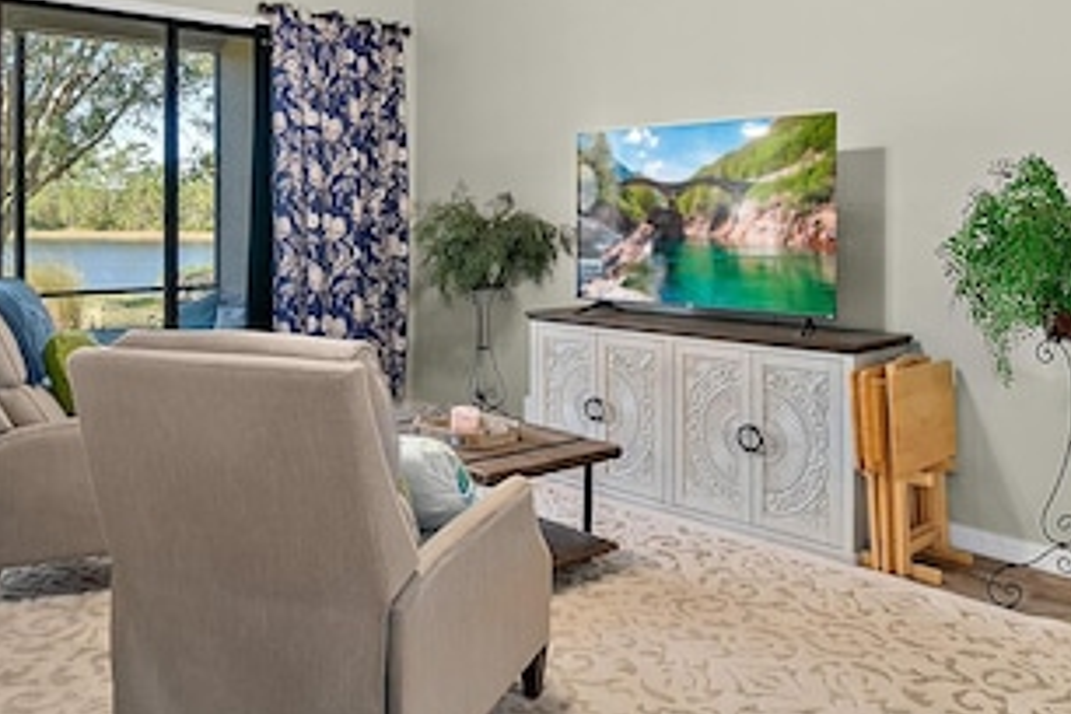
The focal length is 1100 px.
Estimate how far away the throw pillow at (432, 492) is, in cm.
268.0
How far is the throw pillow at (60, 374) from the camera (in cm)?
365.8
